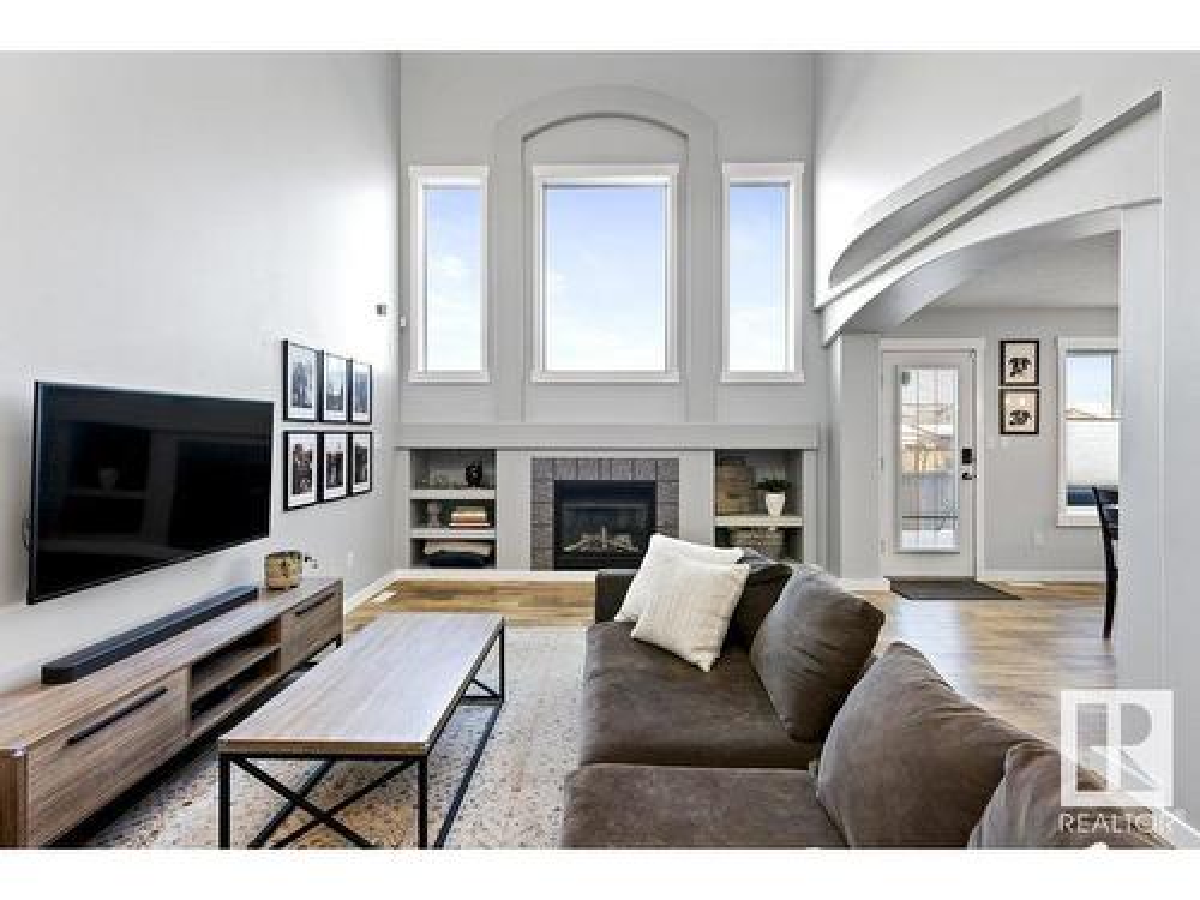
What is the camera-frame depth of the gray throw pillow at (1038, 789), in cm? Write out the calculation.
Opposite edges: (966, 845), (1171, 845)
Real size across the view ≈ 28.1 cm
Apparent size = 1171 - 966 = 205 px
Focal length ≈ 660 px
Depth = focal length · real size / apparent size = 660 · 28.1 / 205 = 90.5 cm
